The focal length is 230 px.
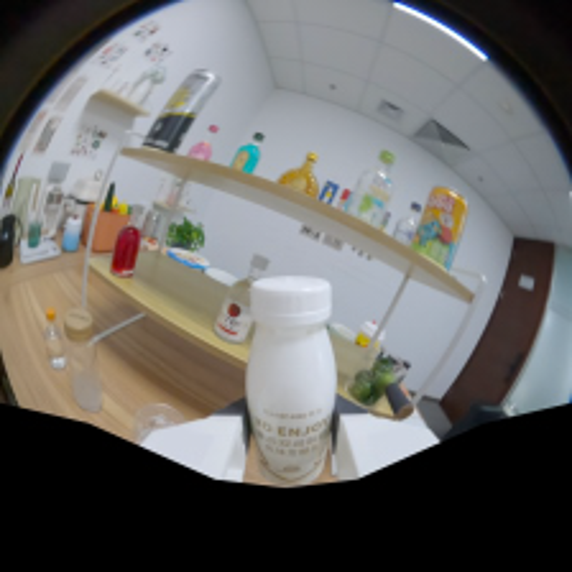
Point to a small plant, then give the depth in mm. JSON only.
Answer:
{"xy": [187, 233], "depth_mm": 1356}

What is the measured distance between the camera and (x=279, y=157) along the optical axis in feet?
6.166

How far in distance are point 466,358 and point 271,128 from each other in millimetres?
3553

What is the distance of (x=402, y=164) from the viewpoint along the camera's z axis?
1.768 meters

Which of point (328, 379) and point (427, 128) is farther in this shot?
point (427, 128)

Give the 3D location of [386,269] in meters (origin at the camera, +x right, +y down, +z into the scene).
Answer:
(0.963, -0.174, 1.981)

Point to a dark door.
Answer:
(517, 338)

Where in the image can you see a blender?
[182,108]

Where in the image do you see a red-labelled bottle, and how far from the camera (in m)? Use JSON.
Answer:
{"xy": [233, 312], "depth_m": 0.226}

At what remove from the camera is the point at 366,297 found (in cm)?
204.8

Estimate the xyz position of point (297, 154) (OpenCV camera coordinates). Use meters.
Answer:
(0.108, -1.272, 1.860)

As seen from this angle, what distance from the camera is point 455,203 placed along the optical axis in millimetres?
174

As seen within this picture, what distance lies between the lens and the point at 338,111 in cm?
171.7

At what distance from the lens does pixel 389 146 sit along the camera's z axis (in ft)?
5.724

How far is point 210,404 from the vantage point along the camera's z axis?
1.042 feet

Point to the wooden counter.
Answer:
(52, 300)

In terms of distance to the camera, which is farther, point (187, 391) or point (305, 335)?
point (187, 391)

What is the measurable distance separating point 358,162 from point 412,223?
1.958 meters

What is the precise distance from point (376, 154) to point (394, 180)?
312mm

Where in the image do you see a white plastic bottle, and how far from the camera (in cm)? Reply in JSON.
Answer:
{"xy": [289, 371], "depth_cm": 8.5}

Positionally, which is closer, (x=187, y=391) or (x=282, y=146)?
(x=187, y=391)

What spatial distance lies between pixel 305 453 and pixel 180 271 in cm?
35.7

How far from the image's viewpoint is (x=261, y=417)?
0.090 metres
